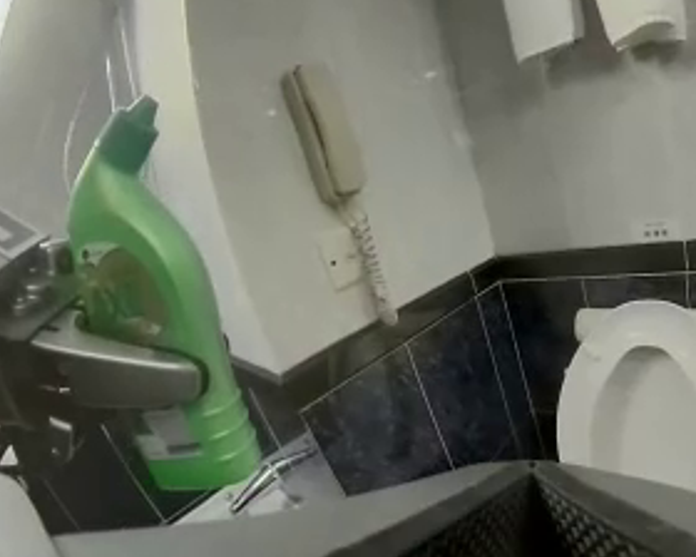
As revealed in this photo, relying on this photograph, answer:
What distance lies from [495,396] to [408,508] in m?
0.887

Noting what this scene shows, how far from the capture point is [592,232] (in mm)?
644

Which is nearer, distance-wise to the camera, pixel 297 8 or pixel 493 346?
pixel 297 8

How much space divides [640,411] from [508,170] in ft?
1.903

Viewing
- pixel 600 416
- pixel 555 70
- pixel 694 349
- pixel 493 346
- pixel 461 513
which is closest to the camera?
pixel 461 513

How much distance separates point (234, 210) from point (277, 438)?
0.472 metres

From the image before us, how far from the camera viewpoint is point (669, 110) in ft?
1.456

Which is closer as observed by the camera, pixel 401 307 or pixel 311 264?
pixel 311 264

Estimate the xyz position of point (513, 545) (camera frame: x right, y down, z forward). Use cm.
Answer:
(3.8, 7.6, 8.6)

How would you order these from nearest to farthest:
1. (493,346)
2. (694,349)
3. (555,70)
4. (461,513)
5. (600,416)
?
(461,513) < (694,349) < (600,416) < (555,70) < (493,346)

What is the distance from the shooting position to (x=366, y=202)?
2.253 ft

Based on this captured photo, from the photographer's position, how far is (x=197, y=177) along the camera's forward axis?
0.601 m

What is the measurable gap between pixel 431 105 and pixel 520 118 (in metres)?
0.198

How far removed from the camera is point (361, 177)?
604 millimetres

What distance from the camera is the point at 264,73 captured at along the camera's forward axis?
0.585m

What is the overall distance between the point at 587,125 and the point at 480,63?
0.968 feet

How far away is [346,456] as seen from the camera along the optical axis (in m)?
0.641

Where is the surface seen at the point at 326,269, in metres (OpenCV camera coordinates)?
(-0.034, -0.014, 0.638)

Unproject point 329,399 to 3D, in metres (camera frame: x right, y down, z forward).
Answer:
(-0.037, 0.193, 0.634)

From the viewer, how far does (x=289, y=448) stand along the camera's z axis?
2.488 feet

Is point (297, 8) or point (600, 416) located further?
point (297, 8)

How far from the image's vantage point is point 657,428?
45.3 centimetres

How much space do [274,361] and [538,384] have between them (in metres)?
0.699
